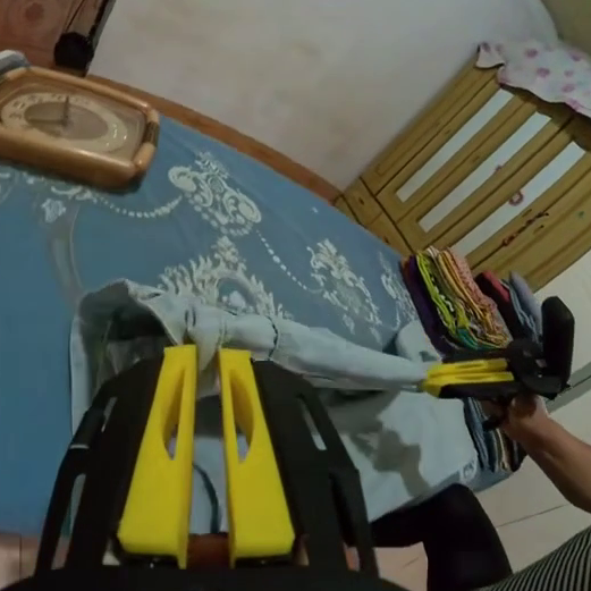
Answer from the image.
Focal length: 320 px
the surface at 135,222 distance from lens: 558 millimeters
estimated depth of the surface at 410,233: 2913 millimeters
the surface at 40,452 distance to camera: 233 millimeters
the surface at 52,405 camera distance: 272 millimeters
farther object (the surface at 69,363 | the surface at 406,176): the surface at 406,176
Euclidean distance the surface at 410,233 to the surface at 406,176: 617 millimeters
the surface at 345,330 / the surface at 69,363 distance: 669 millimeters
